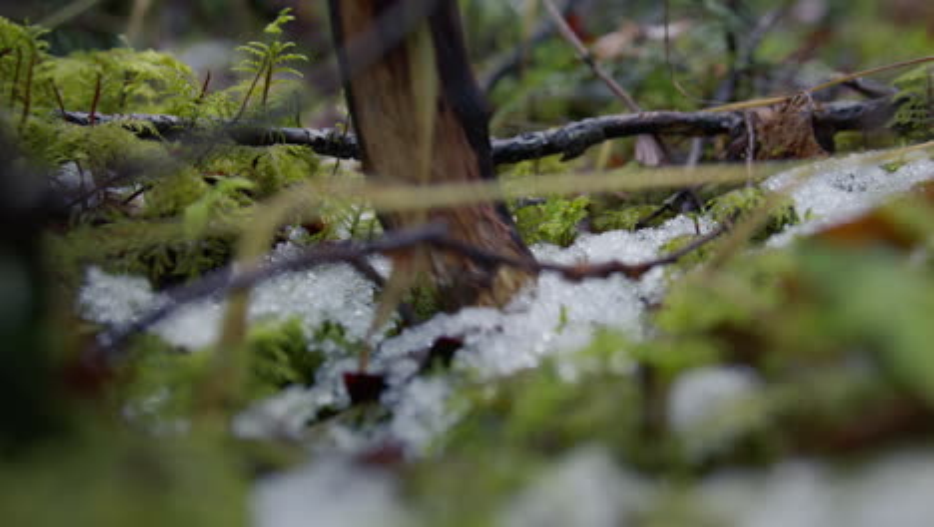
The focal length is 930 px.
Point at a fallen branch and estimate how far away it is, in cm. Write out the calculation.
Location: (531, 140)
Edges: (70, 122), (891, 116)
Apparent size = √((891 − 70)² + (122 − 116)²) = 821 px
True size ≈ 27.4 cm
Distance from the camera = focal length × true size ÷ apparent size = 930 × 27.4 ÷ 821 = 31.0 cm
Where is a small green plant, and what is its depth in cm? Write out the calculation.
Location: (268, 60)
Edges: (238, 118), (290, 8)
Apparent size = √((290 − 238)² + (118 − 8)²) = 122 px
True size ≈ 4.0 cm
Distance from the camera = focal length × true size ÷ apparent size = 930 × 4.0 ÷ 122 = 30.5 cm
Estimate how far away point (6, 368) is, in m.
0.16
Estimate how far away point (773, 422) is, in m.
0.17
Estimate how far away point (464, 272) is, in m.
0.23
